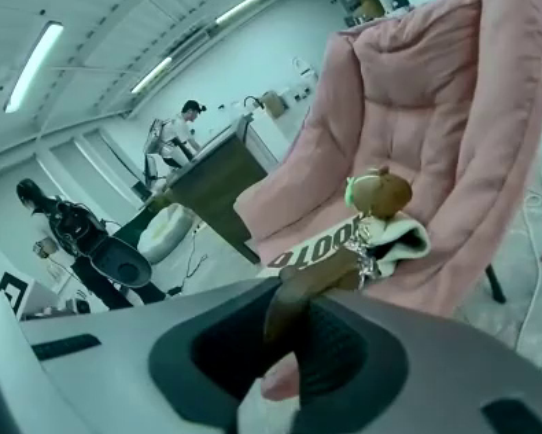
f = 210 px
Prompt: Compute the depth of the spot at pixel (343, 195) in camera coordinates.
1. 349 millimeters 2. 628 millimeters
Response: 2

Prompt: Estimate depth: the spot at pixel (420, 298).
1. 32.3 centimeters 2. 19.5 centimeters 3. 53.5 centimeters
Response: 2

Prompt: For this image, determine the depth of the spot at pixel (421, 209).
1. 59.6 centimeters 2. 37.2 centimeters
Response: 2

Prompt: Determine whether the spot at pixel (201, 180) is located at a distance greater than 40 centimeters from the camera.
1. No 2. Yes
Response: 2

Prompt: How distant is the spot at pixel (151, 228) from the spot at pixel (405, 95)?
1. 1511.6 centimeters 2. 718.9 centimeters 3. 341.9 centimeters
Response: 3

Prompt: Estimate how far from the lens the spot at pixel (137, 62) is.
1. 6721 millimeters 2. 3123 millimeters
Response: 2

